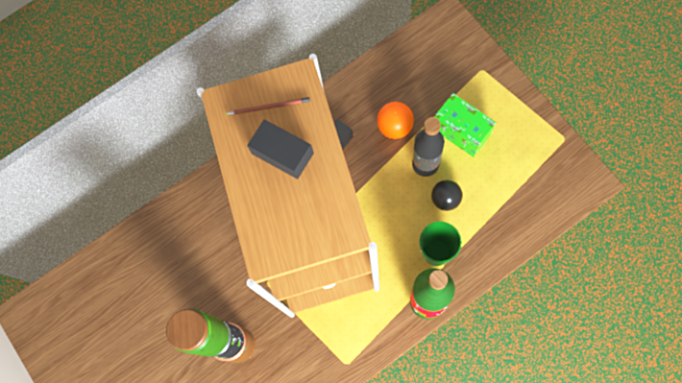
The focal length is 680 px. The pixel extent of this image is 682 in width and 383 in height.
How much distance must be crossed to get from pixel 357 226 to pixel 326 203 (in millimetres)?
59

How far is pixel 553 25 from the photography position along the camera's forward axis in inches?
88.97

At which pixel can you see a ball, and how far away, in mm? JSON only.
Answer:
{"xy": [447, 195], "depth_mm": 1414}

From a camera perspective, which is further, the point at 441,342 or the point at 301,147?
the point at 441,342

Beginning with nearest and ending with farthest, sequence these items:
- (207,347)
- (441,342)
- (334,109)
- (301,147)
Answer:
(301,147) → (207,347) → (334,109) → (441,342)

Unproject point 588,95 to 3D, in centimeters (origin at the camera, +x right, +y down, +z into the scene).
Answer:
(78.7, -30.5, 218.5)

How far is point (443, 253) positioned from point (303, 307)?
316 millimetres

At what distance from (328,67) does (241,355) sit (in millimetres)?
901

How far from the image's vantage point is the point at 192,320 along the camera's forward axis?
3.466ft

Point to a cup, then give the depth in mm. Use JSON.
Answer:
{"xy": [440, 243], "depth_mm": 1449}

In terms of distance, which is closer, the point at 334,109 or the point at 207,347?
the point at 207,347

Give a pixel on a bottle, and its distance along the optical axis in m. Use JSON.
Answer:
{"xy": [431, 293], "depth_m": 1.192}

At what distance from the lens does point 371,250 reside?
39.59 inches

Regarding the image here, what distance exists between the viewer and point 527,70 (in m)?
2.222

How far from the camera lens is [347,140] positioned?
1.512 m

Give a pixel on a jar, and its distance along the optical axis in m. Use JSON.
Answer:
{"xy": [197, 332], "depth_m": 1.051}

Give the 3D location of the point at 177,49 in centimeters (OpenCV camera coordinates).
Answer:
(-33.6, -29.2, 141.5)

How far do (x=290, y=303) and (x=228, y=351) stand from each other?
229 millimetres

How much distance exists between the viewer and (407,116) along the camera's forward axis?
1470mm

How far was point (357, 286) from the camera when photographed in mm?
1423

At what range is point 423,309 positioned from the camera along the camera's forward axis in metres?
1.275
